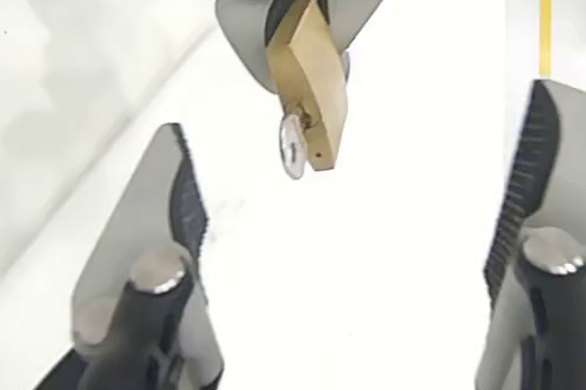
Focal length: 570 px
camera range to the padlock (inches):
6.8
